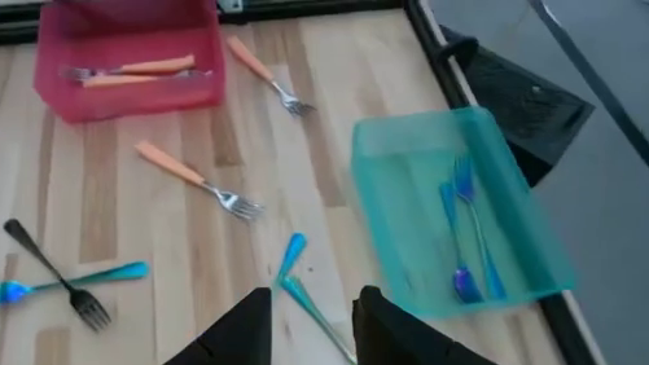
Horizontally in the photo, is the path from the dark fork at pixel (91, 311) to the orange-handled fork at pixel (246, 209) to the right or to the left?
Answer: Right
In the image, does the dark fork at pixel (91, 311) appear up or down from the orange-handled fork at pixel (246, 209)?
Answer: Down
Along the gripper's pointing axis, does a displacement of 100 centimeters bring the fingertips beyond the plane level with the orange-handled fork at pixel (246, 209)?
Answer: Yes
